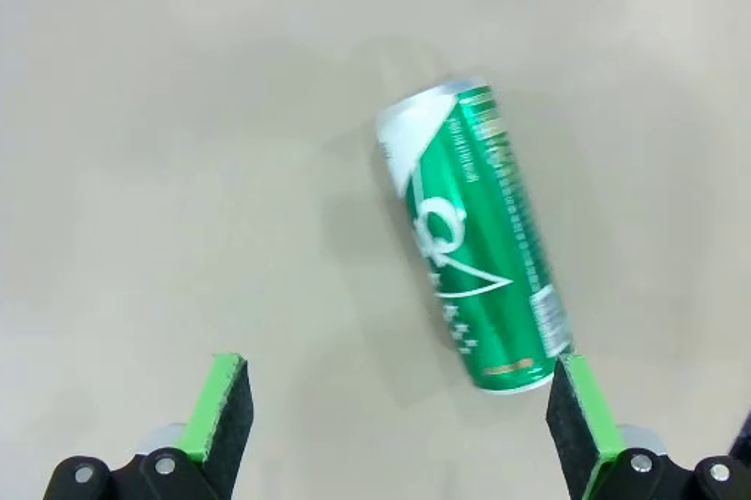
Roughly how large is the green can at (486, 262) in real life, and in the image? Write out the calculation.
Real size ≈ 13.1 cm
Endpoints: (427, 91), (529, 387)
Size in pixels = √((529 − 427)² + (387 − 91)²) = 313 px
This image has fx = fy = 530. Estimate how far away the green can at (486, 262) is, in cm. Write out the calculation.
Distance from the camera = focal length × real size ÷ size in pixels = 530 × 13.1 ÷ 313 = 22.2 cm
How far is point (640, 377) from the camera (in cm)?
28.9
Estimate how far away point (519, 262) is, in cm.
21.0
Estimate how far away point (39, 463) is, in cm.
23.3
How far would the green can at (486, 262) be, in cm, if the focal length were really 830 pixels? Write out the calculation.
Distance from the camera = focal length × real size ÷ size in pixels = 830 × 13.1 ÷ 313 = 34.7 cm
